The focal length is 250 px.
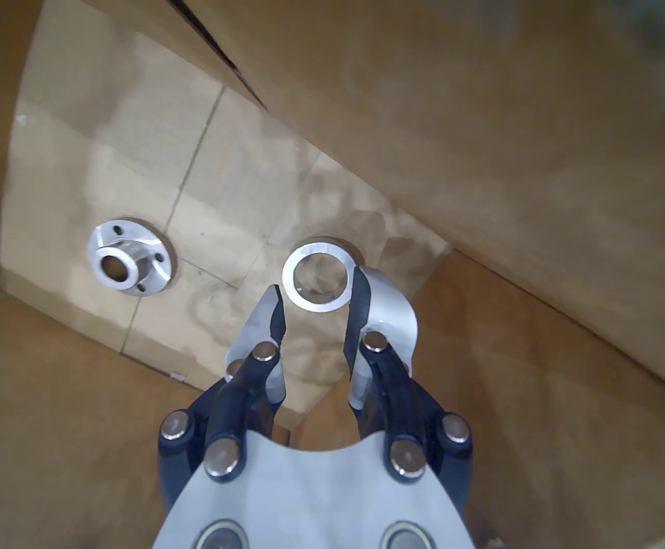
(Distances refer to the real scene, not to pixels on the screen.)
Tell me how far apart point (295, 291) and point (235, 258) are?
0.161 ft

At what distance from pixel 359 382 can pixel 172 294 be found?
0.549 ft

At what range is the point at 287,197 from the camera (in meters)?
0.158

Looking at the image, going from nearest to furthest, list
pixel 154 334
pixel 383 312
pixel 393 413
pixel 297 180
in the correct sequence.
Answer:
pixel 393 413 < pixel 383 312 < pixel 297 180 < pixel 154 334

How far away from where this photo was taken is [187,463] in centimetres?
6.0

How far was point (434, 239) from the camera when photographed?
168 millimetres

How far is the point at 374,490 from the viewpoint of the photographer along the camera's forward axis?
0.054 m

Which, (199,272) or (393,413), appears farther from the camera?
(199,272)

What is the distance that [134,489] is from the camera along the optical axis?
6.18 inches

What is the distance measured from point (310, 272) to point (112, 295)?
0.154 metres

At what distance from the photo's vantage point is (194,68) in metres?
0.129

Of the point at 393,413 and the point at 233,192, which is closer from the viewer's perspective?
the point at 393,413

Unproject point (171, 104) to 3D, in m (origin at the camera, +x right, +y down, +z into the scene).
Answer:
(-0.088, -0.100, 0.136)

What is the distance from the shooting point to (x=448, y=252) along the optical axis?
0.172m

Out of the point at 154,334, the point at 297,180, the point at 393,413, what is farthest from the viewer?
the point at 154,334

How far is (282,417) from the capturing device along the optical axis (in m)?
0.240

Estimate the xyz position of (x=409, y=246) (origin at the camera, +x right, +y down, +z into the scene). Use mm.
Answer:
(56, -21, 170)

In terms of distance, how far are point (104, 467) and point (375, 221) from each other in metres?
0.235

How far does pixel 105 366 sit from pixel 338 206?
22.2 cm

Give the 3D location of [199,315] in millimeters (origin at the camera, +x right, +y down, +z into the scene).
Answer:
(-99, 29, 196)

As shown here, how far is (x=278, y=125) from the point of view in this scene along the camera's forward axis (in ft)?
0.462

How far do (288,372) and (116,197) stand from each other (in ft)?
0.586

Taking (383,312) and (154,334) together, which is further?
(154,334)
